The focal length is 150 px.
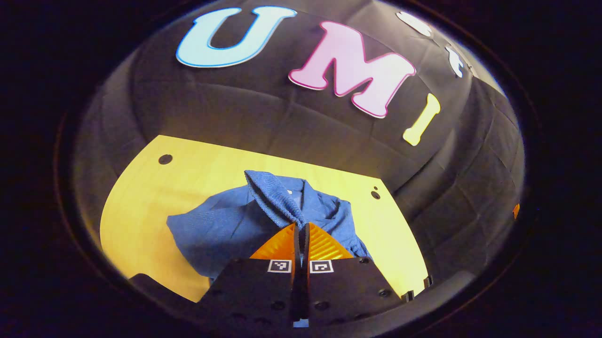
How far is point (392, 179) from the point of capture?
768mm

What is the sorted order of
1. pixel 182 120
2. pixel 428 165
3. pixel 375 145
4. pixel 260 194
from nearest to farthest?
pixel 260 194
pixel 182 120
pixel 375 145
pixel 428 165

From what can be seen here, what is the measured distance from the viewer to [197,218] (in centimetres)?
25.5

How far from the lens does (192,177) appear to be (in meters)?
0.38

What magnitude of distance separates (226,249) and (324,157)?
49.4 centimetres

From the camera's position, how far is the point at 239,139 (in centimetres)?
48.9

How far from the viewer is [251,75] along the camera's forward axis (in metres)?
0.31

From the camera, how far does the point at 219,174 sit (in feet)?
1.41

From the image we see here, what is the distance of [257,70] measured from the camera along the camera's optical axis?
30.3 centimetres

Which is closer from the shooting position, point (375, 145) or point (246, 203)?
point (246, 203)

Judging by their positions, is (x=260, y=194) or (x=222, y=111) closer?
(x=260, y=194)

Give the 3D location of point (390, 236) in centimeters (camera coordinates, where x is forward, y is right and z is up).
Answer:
(43.3, 32.9, -26.0)

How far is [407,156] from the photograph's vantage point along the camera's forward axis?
62.5 centimetres

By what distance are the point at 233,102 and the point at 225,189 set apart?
0.30 meters

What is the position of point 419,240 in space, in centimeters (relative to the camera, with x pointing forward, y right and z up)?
(69.6, 82.3, -52.3)

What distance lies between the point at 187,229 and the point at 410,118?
82.4cm

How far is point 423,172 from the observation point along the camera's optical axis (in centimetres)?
72.6

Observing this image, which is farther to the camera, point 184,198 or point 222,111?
point 222,111

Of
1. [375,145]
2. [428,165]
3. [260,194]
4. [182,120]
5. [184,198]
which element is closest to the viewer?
[260,194]

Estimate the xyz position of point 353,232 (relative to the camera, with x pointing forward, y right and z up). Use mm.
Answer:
(383, 153, -190)

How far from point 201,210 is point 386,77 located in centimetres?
67.6

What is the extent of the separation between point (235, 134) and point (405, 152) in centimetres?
75.0

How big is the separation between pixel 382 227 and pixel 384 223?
3.3cm
